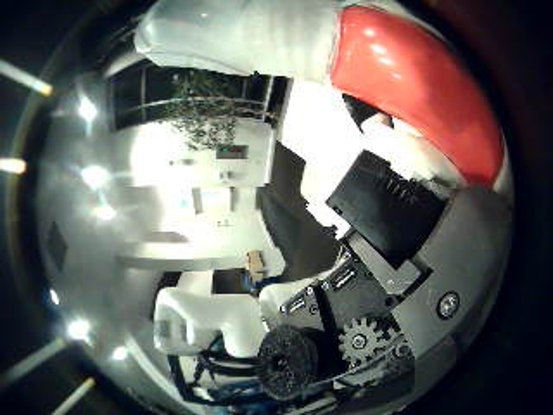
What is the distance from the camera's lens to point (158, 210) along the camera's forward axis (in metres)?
2.973

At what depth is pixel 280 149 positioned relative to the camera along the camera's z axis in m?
2.694

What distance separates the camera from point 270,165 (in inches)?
128.80

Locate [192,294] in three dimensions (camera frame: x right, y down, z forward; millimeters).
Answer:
(-192, 210, 234)

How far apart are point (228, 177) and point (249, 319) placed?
3.317 meters

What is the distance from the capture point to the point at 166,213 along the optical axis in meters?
3.118

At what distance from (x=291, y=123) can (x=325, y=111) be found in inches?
16.29

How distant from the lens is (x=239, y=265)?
2.990m

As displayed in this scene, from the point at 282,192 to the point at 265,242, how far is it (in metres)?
1.413

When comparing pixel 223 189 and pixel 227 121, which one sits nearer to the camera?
pixel 227 121

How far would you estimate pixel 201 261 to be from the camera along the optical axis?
2613 mm

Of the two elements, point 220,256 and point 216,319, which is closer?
point 216,319

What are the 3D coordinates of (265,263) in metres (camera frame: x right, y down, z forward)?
(-0.212, 1.270, 2.672)

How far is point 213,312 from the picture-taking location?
8.39 inches

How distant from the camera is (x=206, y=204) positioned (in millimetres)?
3524

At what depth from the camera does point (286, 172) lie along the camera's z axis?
252.0 cm

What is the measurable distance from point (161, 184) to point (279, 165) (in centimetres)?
297.3

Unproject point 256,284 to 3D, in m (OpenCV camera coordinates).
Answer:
(-0.439, 1.895, 2.806)

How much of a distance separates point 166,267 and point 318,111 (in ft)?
12.943

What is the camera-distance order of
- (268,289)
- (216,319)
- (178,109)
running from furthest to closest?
(178,109), (268,289), (216,319)

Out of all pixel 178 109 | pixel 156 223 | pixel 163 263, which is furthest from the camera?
pixel 156 223

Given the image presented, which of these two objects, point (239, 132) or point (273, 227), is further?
point (273, 227)

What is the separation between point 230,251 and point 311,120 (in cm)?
297.0
